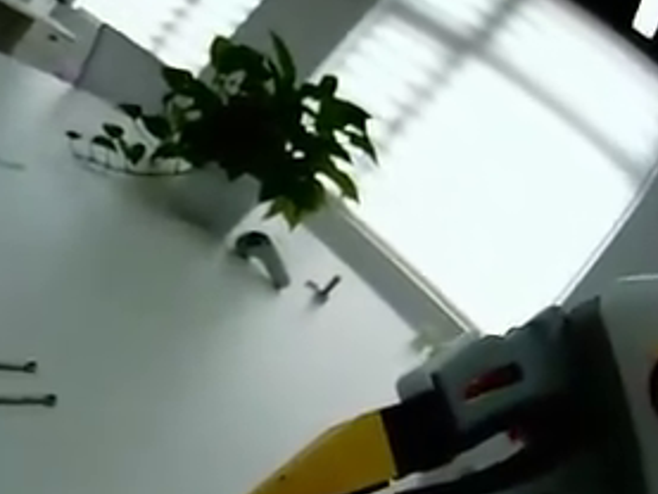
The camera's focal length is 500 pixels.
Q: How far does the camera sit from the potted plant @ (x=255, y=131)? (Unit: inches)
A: Maybe 32.7 in.
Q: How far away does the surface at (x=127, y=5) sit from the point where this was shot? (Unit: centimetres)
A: 325.8 cm.
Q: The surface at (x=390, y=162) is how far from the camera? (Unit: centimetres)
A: Approximately 253.2 cm.
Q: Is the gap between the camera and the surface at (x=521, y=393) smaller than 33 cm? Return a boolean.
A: true
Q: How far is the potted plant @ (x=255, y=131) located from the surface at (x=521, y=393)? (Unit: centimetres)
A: Looks like 74.5 cm.
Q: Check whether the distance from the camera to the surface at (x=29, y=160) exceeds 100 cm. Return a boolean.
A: false
